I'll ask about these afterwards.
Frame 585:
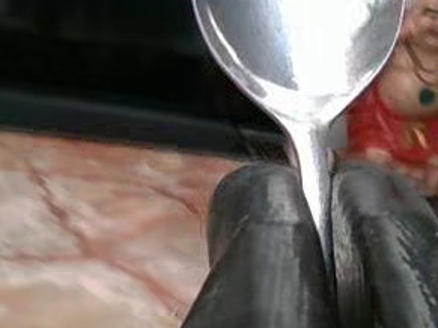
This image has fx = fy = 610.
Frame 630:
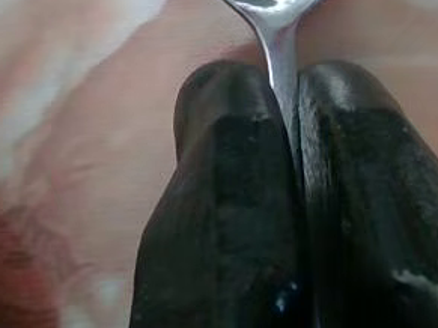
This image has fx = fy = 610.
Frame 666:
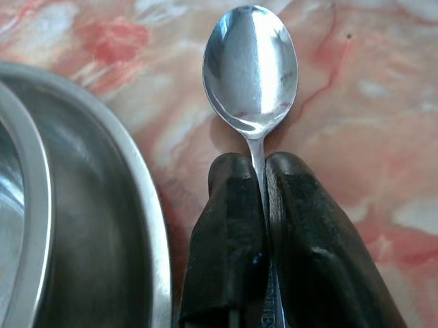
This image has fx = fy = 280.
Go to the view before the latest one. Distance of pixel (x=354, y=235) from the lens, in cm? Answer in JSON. {"answer_cm": 6.3}
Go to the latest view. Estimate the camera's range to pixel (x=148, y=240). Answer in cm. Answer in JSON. {"answer_cm": 8.8}
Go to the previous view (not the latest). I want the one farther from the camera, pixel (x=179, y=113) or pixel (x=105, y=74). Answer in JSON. {"answer": "pixel (x=105, y=74)"}
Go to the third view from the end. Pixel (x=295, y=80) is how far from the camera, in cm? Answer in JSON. {"answer_cm": 11.1}
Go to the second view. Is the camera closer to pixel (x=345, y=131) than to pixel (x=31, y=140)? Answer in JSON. {"answer": true}
